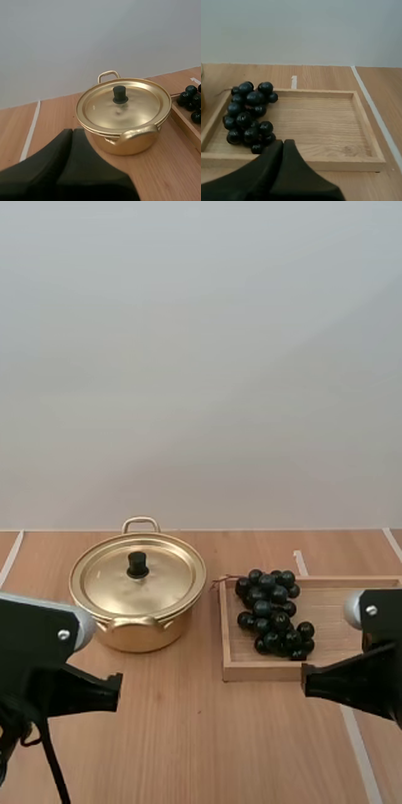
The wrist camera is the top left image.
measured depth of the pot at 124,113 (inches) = 11
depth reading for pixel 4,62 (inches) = 17
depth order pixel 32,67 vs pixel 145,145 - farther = pixel 32,67
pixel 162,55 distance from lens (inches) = 19
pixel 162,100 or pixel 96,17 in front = pixel 162,100
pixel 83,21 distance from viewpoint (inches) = 16
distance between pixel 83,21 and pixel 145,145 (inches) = 13
